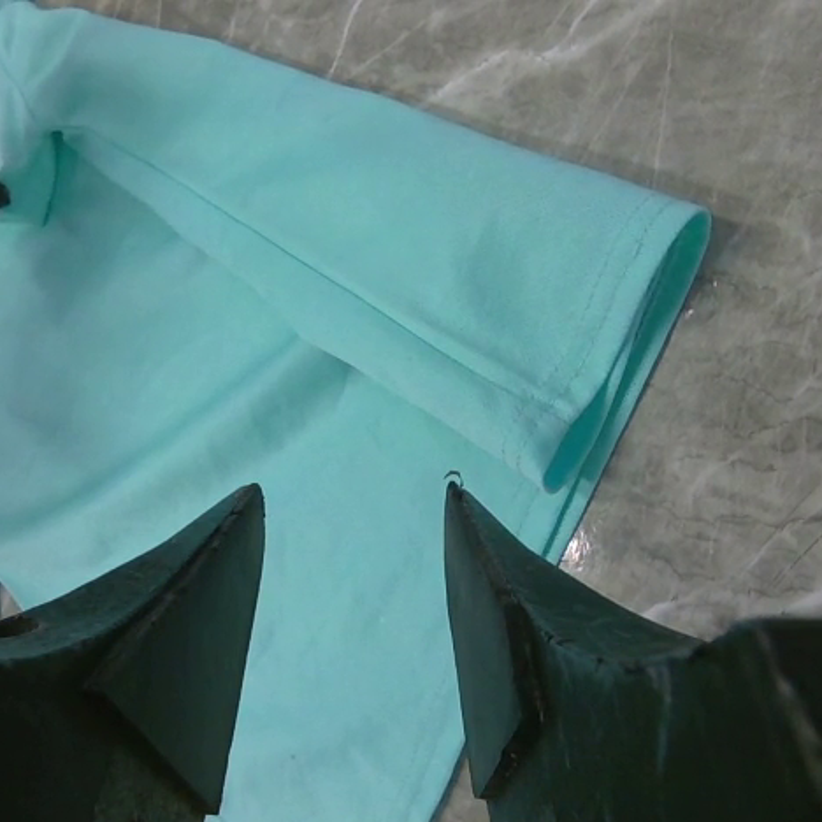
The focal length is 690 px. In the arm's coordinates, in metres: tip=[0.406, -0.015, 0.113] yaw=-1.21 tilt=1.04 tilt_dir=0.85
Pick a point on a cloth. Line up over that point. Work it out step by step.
Cloth: pixel (253, 271)
Where the gripper would land: (517, 478)
Error right in the picture ~ -0.131 m
Error up in the picture ~ 0.080 m
Picture right, in the arm's axes = (cos(yaw), sin(yaw)) = (cos(-1.21), sin(-1.21)) = (0.353, -0.936)
Picture up, in the arm's axes = (-sin(yaw), cos(yaw)) = (0.936, 0.353)
Move = error right * picture right + error up * picture up = -0.131 * (0.353, -0.936) + 0.080 * (0.936, 0.353) = (0.029, 0.151) m
Target = tip + move = (0.406, -0.015) + (0.029, 0.151) = (0.435, 0.136) m
Length of the move = sqrt(0.029**2 + 0.151**2) = 0.154 m
Lined up before moving (within 0.02 m)? 0.154 >= 0.02, so no
